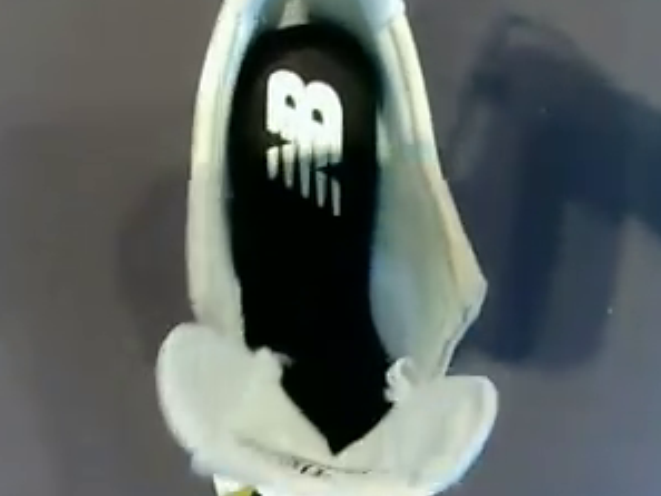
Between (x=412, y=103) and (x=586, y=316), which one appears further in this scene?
(x=586, y=316)

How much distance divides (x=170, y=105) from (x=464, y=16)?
16.4 centimetres

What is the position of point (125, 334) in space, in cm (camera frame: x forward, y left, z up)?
(22.0, 10.4, -4.2)

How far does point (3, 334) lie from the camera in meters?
0.21

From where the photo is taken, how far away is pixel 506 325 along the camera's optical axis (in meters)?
0.24

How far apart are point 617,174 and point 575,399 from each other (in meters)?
0.14

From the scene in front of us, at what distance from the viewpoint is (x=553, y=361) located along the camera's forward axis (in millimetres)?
245

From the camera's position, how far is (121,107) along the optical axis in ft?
0.71

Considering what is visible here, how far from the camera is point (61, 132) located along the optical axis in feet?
0.70

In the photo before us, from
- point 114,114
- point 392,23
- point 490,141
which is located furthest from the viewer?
point 490,141

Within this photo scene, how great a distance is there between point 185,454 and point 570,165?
0.881 ft

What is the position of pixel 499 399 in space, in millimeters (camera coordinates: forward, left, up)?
(242, -96, -83)

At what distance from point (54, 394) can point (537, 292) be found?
27.4 centimetres

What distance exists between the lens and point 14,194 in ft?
0.69

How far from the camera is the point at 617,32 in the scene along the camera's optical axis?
0.24 metres

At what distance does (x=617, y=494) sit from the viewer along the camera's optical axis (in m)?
0.26

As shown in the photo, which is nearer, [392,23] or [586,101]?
[392,23]
